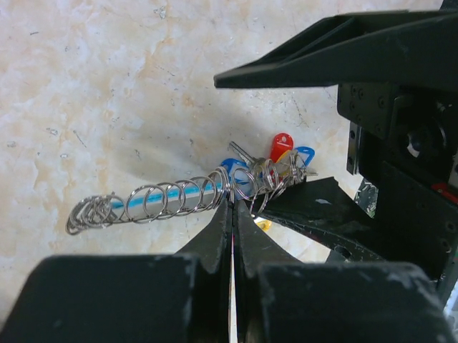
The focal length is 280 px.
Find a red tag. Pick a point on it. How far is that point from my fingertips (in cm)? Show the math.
Where the fingertips would meet: pixel (234, 207), depth: about 14.9 cm
Red tag: pixel (282, 143), depth: about 28.5 cm
Forward = object depth - fingertip depth = 28.5 - 14.9 = 13.6 cm
Right of the fingertips: about 5.0 cm
Down from the fingertips: about -4.8 cm
Total distance = sqrt(forward^2 + right^2 + down^2) = sqrt(13.6^2 + 5.0^2 + (-4.8)^2) = 15.3 cm
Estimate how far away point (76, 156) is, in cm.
26.7
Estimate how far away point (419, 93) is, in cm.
13.2
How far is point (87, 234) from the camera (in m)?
0.272
